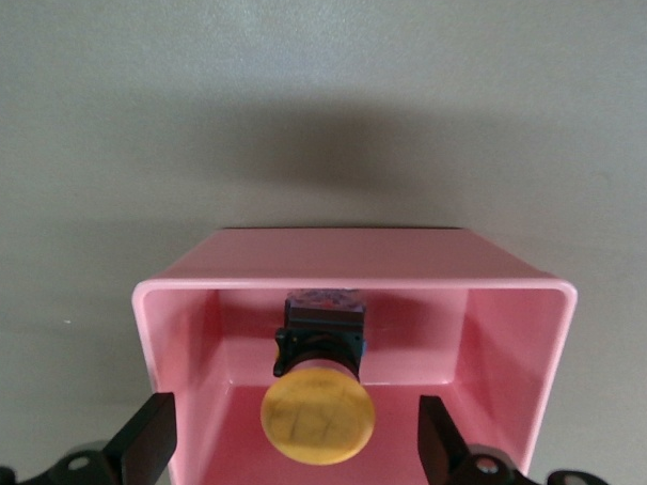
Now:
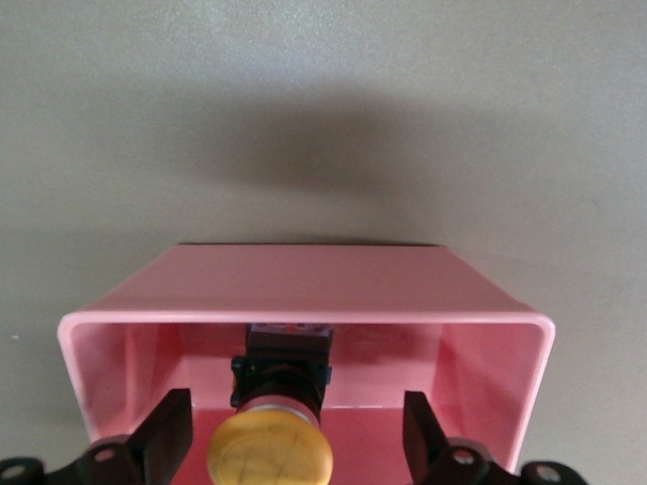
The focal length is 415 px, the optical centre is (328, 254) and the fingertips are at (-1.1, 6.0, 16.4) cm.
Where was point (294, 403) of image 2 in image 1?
[336, 365]
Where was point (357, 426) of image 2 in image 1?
[387, 401]
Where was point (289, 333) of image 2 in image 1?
[326, 309]
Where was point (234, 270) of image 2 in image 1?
[274, 248]
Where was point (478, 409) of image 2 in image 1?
[501, 383]
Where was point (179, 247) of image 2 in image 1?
[221, 231]
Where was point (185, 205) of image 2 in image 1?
[223, 193]
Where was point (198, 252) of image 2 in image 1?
[239, 234]
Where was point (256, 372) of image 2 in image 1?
[298, 342]
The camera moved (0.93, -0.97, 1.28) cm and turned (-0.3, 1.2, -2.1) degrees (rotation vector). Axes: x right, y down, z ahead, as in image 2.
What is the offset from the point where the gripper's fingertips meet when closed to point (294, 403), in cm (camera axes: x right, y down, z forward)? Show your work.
Match in image 1: (336, 365)
Lens distortion: small
Without the rotation = (336, 365) rotated by (0.3, -1.2, 2.1) degrees = (323, 363)
Parallax in y = 363 − 403 = -40 px
Pixels from centre = 363 − 254 = 109 px
Depth = (focal length × move down − pixels from centre × move ahead) ÷ parallax = (415 × (-0.97) − 109 × 1.28) ÷ (-40) = (-402.55 − 139.52) ÷ (-40) = -542.07 ÷ (-40) = 13.6 cm
Right of the camera = (x − centre x) × depth ÷ focal length = (294 − 328) × 13.6 ÷ 415 = -1.1 cm
Down from the camera = (y − centre y) × depth ÷ focal length = (403 − 254) × 13.6 ÷ 415 = 4.9 cm
Offset = (right, down, depth) − fingertips = (-1.1, 4.9, 13.6) − (-1.1, 6.0, 16.4) = (0.0, -1.1, -2.8) cm
Between the fingers? maybe
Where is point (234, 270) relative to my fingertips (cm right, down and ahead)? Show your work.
Match in image 1: (274, 248)
Lens distortion: small
Without the rotation = (274, 248) rotated by (0.3, -1.2, 2.1) degrees = (265, 244)
Parallax in x = 265 − 234 = 31 px
Pixels from centre = 265 − 328 = -63 px
Depth = (focal length × move right − pixels from centre × move ahead) ÷ parallax = (415 × 0.93 − (-63) × 1.28) ÷ 31 = (385.95 − (-80.64)) ÷ 31 = 466.59 ÷ 31 = 15.1 cm
Right of the camera = (x − centre x) × depth ÷ focal length = (234 − 328) × 15.1 ÷ 415 = -3.4 cm
Down from the camera = (y − centre y) × depth ÷ focal length = (270 − 254) × 15.1 ÷ 415 = 0.6 cm
Offset = (right, down, depth) − fingertips = (-3.4, 0.6, 15.1) − (-1.1, 6.0, 16.4) = (-2.3, -5.4, -1.3) cm
Between the fingers? no
